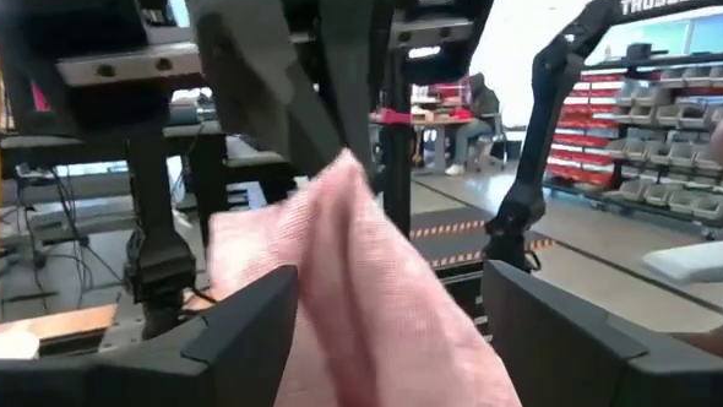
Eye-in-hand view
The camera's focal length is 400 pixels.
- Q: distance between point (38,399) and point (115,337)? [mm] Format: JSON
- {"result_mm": 647}
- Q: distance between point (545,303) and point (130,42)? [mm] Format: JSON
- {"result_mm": 162}
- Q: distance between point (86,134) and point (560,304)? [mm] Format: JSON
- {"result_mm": 175}
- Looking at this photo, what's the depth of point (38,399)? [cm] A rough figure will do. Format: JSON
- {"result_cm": 3}
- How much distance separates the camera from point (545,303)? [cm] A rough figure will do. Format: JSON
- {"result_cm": 8}
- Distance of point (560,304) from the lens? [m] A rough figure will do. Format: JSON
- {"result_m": 0.08}
